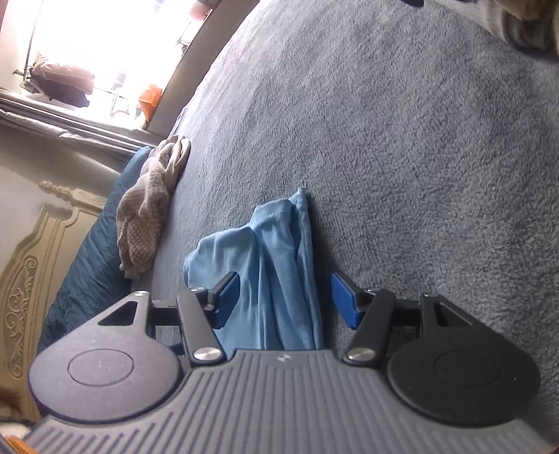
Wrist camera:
Camera-to-beige knit seen at (143, 224) range?
A) 0.587 metres
B) 0.402 metres
C) 0.859 metres
D) 1.255 metres
A) 0.587 metres
Compute the depth of the spot at pixel (284, 58) in camera coordinates.
A) 0.161 metres
B) 0.054 metres
C) 0.094 metres
D) 0.278 metres
D) 0.278 metres
Is the spot at pixel (335, 98) nearer to the point the photo was taken from than the spot at pixel (224, 150)?
A) Yes
B) No
A) Yes
